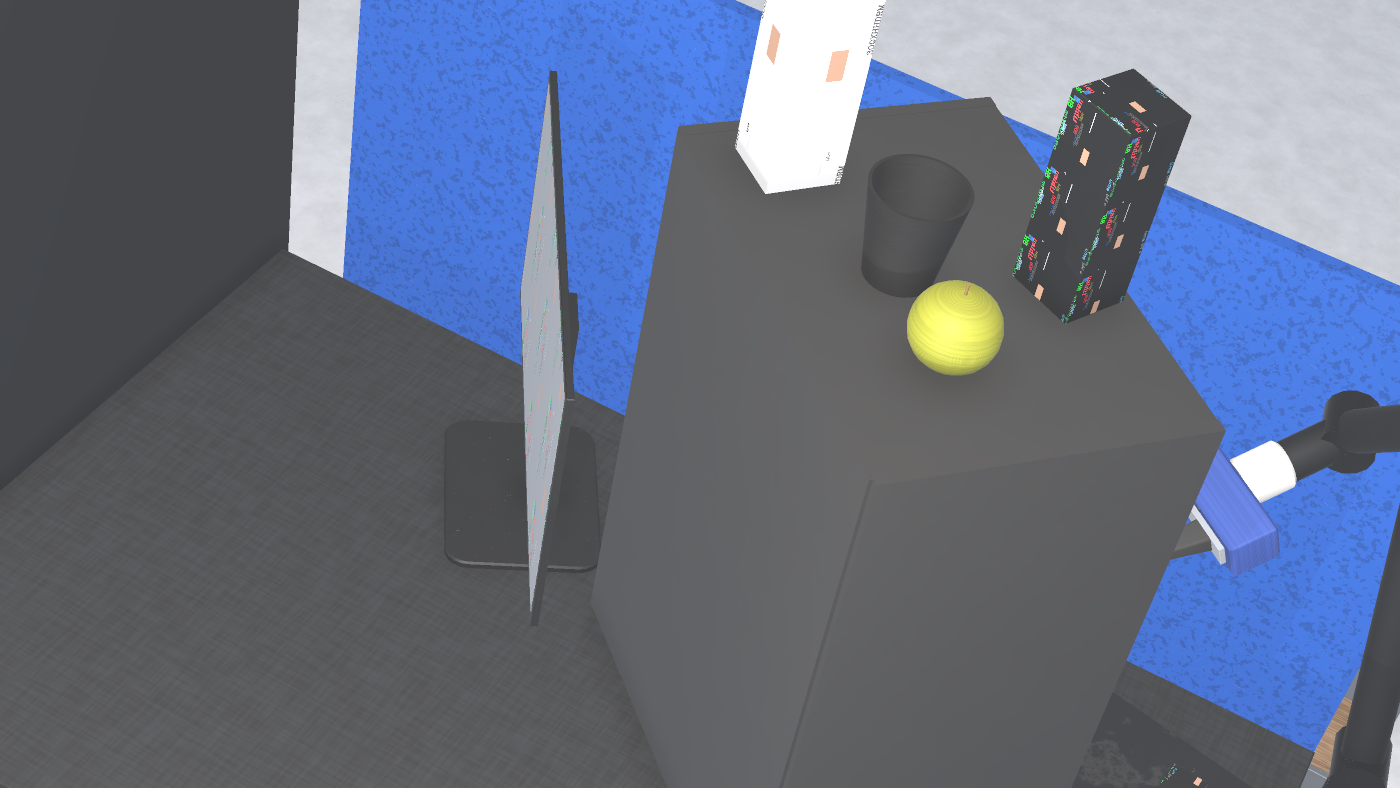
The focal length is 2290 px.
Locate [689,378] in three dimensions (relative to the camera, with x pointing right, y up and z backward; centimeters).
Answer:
(-0.9, 1.4, -206.7)

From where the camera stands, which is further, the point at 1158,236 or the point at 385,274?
the point at 385,274

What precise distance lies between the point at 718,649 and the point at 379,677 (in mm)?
419

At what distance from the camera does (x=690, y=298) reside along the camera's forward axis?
203.9 centimetres

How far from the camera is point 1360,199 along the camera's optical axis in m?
4.659

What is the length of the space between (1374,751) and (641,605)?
2.359 ft

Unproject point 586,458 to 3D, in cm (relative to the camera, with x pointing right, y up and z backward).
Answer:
(-12.8, -7.3, -258.3)

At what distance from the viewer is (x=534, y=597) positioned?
227.0 cm

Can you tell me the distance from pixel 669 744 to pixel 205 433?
660mm

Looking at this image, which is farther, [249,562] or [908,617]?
[249,562]

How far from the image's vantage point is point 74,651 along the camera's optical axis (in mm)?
2288

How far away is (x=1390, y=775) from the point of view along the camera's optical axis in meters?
3.542

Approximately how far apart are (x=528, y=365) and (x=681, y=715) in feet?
1.552

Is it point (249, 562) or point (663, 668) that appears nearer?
point (663, 668)

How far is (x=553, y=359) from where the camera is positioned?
221.9 centimetres

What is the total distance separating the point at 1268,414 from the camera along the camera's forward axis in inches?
96.07

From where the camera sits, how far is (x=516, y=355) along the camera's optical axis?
2.945 m
